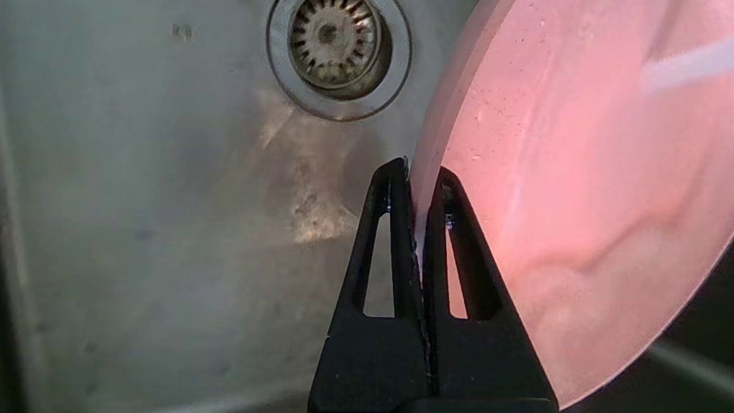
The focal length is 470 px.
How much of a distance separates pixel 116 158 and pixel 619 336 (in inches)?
12.65

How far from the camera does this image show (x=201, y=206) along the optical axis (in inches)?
13.65

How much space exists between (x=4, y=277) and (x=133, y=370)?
10.3 centimetres

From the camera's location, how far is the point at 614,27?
0.147 metres

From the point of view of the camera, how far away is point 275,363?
0.370 meters

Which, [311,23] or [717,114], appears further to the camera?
[311,23]

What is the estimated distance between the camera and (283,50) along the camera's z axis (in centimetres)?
36.7

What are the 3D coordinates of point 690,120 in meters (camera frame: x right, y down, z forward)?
(0.133, -0.035, 0.191)

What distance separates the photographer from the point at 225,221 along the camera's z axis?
354 millimetres

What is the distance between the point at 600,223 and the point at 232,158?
0.259 meters

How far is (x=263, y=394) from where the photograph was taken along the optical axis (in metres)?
0.365

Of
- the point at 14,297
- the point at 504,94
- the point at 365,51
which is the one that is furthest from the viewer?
the point at 365,51

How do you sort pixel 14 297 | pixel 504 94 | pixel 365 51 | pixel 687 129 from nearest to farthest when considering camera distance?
pixel 504 94, pixel 687 129, pixel 14 297, pixel 365 51

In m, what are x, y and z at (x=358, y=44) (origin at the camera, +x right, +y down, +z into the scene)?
(-0.007, -0.136, 0.391)

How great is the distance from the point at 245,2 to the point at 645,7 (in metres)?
0.290

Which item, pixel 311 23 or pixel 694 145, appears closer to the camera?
pixel 694 145

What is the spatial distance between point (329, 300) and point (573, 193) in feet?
0.826

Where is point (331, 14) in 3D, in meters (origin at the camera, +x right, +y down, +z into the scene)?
(-0.029, -0.158, 0.381)

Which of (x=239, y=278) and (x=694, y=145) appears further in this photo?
(x=239, y=278)

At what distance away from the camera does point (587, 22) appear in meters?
0.140

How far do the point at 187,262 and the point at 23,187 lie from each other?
0.115 meters

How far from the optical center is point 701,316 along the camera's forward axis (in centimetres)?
37.5

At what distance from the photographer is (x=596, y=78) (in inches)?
6.13
